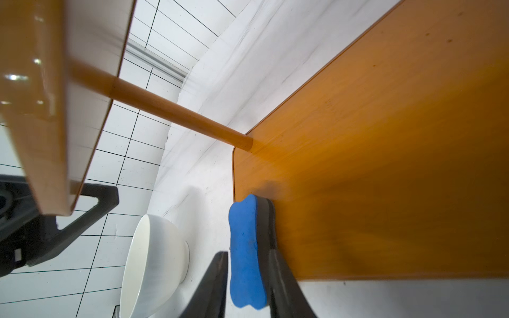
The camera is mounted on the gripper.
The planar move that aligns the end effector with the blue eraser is 0.0 cm to the left and 4.2 cm down.
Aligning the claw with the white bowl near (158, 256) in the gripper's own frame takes 10.7 cm to the left and 10.2 cm down.
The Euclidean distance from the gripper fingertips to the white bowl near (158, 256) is 16.6 cm.
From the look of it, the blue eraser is 12.0 cm from the camera.
